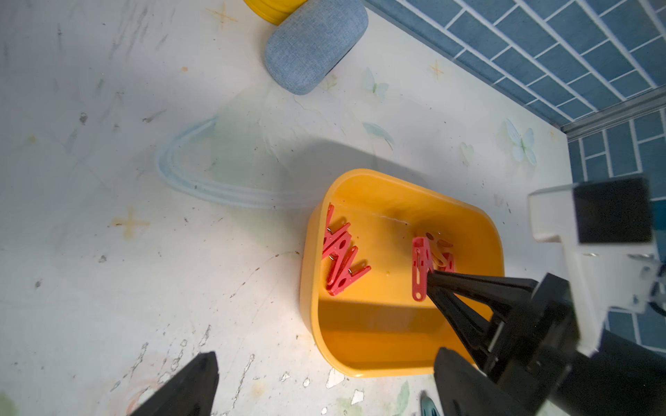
[request] What's the approach distance from the fingertips to the red clothespin at 421,269?
A: 1.2 in
B: 4.7 in
C: 2.4 in
[reply] B
[request] Tell me the sideways offset of the red clothespin at 421,269 relative to the end effector.
A: 3.6 in left
B: 3.6 in right
[reply] B
